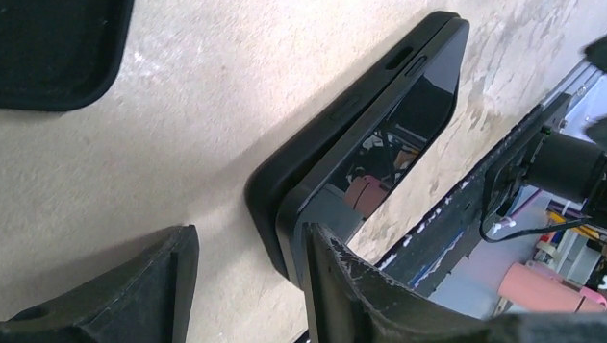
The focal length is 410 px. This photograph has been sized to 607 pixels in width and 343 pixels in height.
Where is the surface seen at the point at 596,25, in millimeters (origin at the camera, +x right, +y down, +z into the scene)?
(350, -176, 515)

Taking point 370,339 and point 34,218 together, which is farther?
point 34,218

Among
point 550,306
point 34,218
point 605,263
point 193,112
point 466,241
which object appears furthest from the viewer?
point 605,263

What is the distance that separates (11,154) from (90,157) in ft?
0.065

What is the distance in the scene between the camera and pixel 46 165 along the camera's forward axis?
0.333ft

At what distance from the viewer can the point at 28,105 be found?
0.277 ft

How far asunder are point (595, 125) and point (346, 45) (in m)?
0.099

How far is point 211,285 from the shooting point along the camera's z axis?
17.2 centimetres

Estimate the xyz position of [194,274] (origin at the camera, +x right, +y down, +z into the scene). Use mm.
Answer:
(-38, 35, 141)

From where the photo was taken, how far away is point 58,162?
0.104m

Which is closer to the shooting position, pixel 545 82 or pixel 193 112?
pixel 193 112

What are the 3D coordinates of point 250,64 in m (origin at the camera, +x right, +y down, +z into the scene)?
(-0.018, -0.036, 0.139)

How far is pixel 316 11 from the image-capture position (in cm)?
15.2

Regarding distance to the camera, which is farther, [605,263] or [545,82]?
[605,263]

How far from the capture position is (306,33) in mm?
153

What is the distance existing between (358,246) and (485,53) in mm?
160

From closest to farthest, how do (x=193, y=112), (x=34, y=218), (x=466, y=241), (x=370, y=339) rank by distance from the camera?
(x=370, y=339) < (x=34, y=218) < (x=193, y=112) < (x=466, y=241)

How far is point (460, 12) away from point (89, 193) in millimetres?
218

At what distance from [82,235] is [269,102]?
78 mm

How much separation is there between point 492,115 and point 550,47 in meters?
0.118

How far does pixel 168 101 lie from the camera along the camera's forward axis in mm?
121

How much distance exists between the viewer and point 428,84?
0.203m

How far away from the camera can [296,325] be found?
247mm
